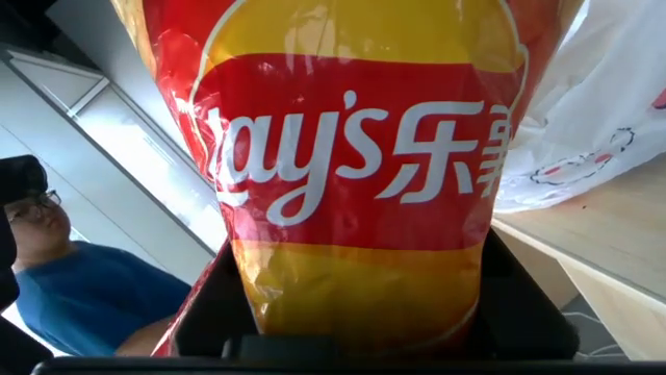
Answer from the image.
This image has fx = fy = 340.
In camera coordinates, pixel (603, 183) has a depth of 341 millimetres.
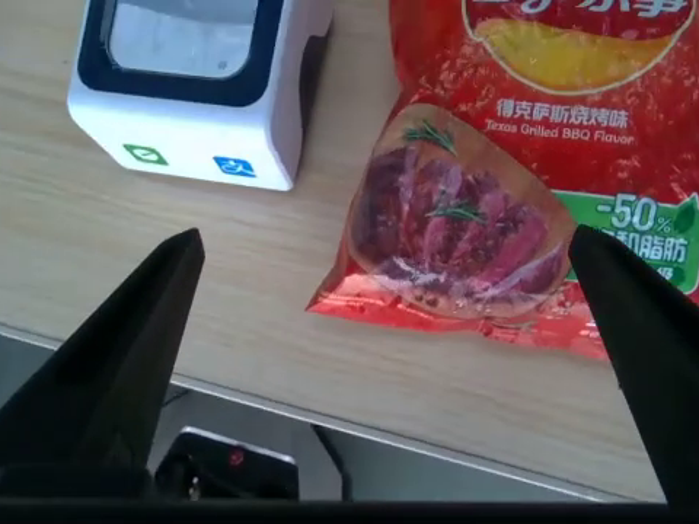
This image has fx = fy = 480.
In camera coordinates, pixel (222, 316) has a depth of 222 millimetres.
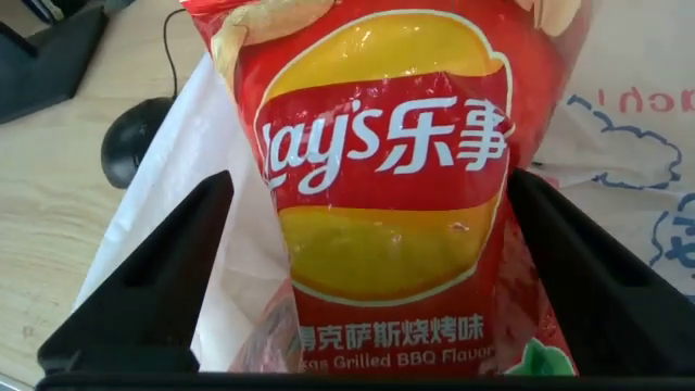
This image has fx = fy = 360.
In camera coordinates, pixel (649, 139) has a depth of 161 millimetres.
